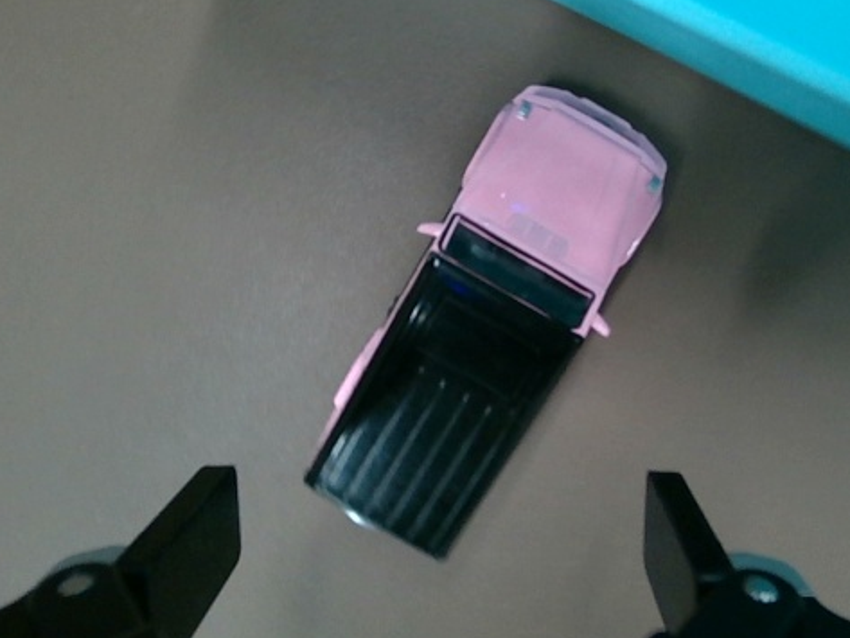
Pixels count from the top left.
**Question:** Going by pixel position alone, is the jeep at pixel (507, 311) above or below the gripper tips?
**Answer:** In the picture, the jeep at pixel (507, 311) is above the gripper tips.

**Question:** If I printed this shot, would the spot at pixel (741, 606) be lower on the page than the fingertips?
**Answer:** Yes.

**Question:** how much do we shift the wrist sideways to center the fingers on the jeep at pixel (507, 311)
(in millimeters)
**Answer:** Just about 15 mm to the right.

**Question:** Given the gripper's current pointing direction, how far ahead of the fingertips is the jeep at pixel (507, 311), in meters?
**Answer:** Still 0.017 m.

